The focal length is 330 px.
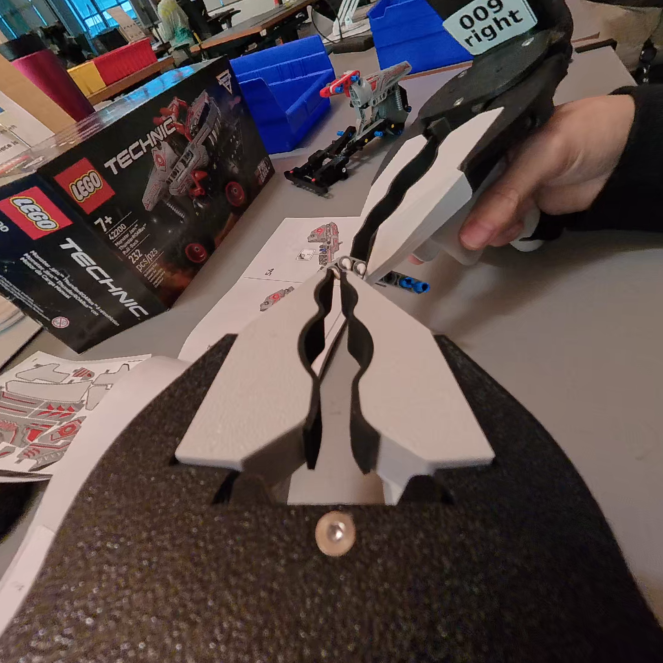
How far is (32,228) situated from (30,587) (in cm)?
21.9

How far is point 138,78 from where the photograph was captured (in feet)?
5.346

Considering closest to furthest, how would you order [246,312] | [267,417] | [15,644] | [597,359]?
[15,644] < [267,417] < [597,359] < [246,312]

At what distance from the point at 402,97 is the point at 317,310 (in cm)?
41.1

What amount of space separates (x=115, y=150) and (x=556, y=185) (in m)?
0.318

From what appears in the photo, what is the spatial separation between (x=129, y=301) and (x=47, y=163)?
0.386ft

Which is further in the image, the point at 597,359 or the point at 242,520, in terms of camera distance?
the point at 597,359

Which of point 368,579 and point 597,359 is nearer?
point 368,579

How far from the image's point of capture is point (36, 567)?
0.619ft

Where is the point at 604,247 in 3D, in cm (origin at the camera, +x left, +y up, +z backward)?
(-18.8, 5.8, -21.9)

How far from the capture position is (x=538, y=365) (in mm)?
184

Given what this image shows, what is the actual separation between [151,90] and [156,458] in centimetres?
39.0

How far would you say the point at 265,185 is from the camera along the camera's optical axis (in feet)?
1.425

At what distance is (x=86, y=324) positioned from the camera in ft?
0.973

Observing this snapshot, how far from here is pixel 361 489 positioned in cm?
17.3

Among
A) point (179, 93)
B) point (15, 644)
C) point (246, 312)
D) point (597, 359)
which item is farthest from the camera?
point (179, 93)

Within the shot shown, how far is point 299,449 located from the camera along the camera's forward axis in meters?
0.073

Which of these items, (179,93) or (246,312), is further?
(179,93)

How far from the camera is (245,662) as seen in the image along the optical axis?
0.137 feet

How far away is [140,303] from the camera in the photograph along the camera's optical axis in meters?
0.302

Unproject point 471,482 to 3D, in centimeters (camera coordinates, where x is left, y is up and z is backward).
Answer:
(-2.6, -2.8, -6.2)

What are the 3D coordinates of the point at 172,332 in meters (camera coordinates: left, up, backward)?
(0.141, 0.000, -0.294)

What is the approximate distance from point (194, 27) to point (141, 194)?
14.739 feet
